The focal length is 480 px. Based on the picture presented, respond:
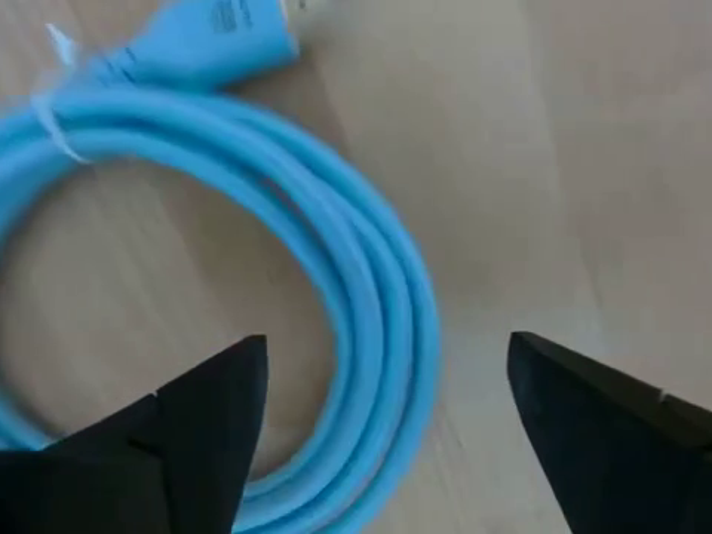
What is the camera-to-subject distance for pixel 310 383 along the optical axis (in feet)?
0.44

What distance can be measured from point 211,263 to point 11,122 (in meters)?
0.05

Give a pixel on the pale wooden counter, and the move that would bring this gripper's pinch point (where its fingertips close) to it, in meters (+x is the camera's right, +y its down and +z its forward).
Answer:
[635,163], offset (0.060, -0.044, 0.006)

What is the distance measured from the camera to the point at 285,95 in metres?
0.11

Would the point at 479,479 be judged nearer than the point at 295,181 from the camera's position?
No

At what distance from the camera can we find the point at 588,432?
78 mm

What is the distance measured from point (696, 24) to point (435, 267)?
78 millimetres

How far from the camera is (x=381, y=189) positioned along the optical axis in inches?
4.65

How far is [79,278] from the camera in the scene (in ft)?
0.41

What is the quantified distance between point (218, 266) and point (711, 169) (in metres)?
0.12

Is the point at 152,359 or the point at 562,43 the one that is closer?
the point at 562,43

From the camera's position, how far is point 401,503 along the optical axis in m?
0.15

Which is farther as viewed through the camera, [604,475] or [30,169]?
[30,169]

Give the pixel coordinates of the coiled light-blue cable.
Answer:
(235, 236)

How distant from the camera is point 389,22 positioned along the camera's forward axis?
4.22 inches

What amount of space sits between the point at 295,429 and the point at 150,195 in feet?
0.25

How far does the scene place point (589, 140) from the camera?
114 mm

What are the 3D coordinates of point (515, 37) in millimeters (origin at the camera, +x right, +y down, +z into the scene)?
(36, -51, 108)

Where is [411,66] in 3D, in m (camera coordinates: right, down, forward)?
(0.013, -0.046, 0.110)
